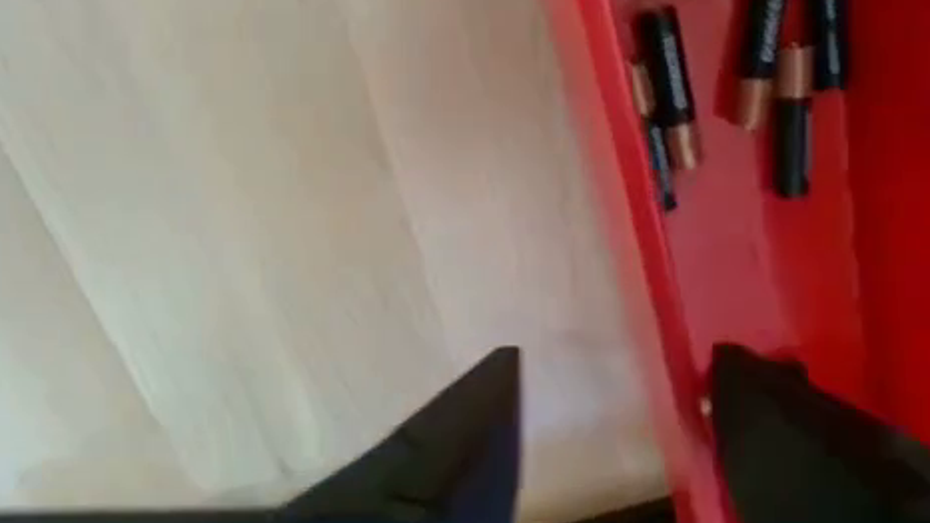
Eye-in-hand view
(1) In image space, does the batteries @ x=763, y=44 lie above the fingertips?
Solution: Yes.
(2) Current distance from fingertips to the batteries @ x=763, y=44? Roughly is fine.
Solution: 11 centimeters.
